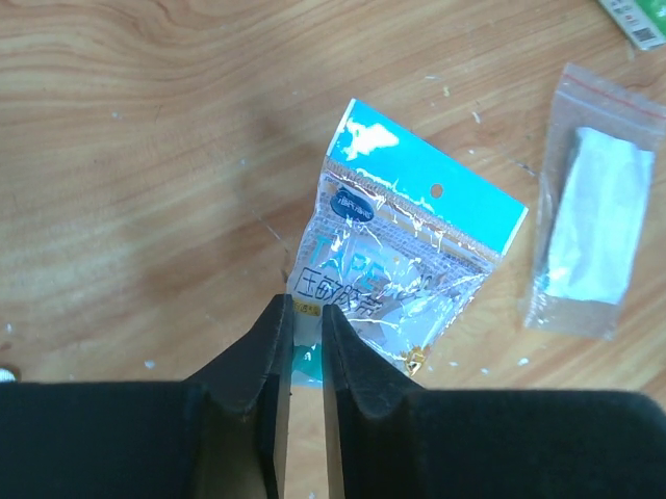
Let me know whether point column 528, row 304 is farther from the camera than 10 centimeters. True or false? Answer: True
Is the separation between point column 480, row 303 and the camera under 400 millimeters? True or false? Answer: True
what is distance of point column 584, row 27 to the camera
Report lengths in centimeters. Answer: ~23.4 centimeters
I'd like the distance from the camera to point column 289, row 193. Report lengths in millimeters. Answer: ~187 millimeters
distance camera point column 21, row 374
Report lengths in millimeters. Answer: ~157 millimeters
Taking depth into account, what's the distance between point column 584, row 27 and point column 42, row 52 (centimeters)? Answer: ~24.7 centimeters
